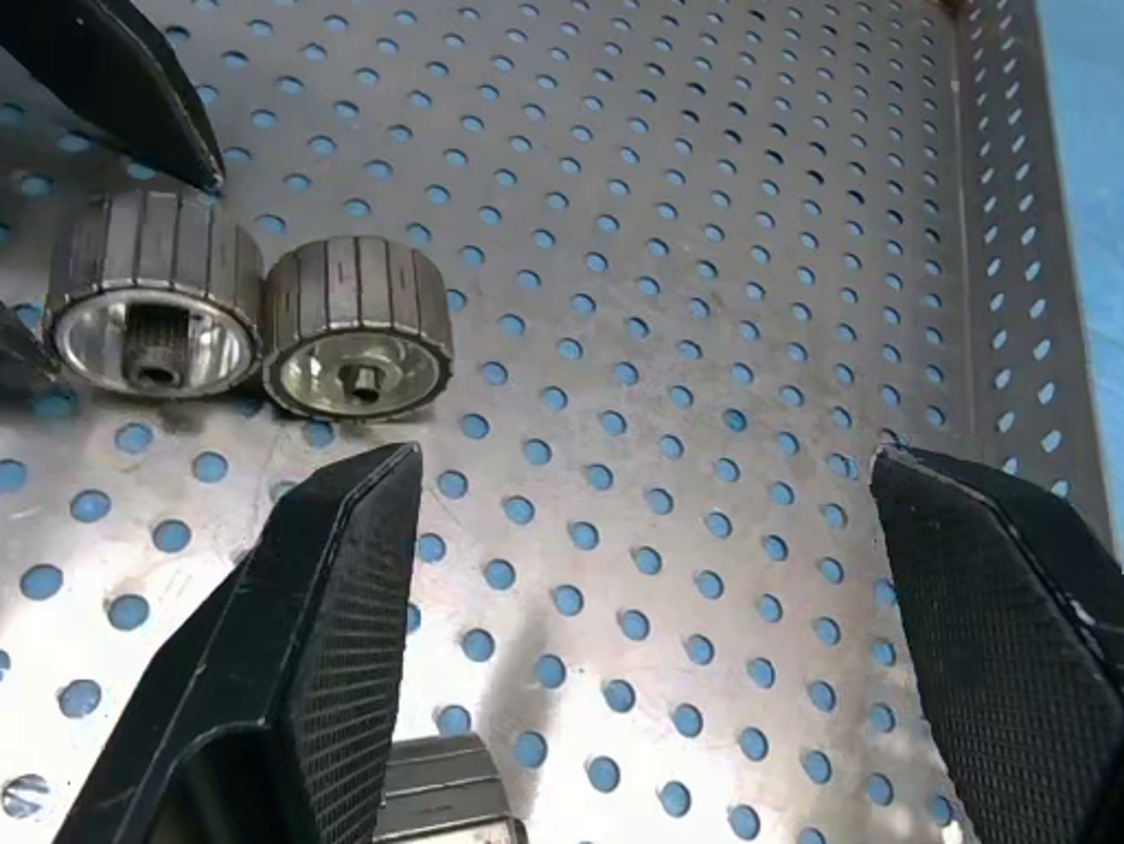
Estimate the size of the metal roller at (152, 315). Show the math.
Physical span ≈ 3.8 cm
Endpoints: (151, 396), (156, 194)
Apparent span = √((156 − 151)² + (396 − 194)²) = 202 px
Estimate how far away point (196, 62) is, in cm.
21.0
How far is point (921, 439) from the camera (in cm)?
23.5
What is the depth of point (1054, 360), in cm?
23.5
